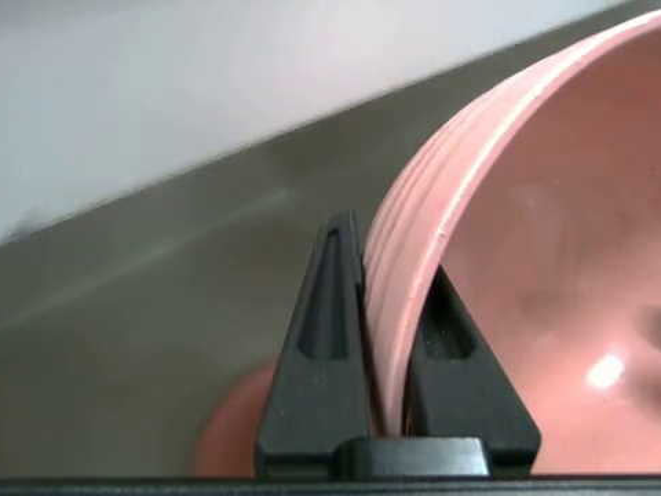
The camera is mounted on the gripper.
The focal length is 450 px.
(1) How far is point x=532, y=267 from me, looking through this camera? I need it in cm.
Solution: 15.4
(2) Find out if point x=536, y=203 is farther than 35 cm from the camera
Write 1 for yes and 0 for no.
Solution: 0
(3) Which is the far one, point x=506, y=205 or point x=244, y=80?
Solution: point x=506, y=205
(4) How far is point x=628, y=178 from me, looking through this camera? I need it in cm.
Solution: 14.2
(5) Is the separation between point x=653, y=265 and the camera under 30 cm? Write 1 for yes and 0 for no.
Solution: 1
(6) How far into the scene is point x=544, y=292, counting from the camera? I need it in cm.
Solution: 15.7
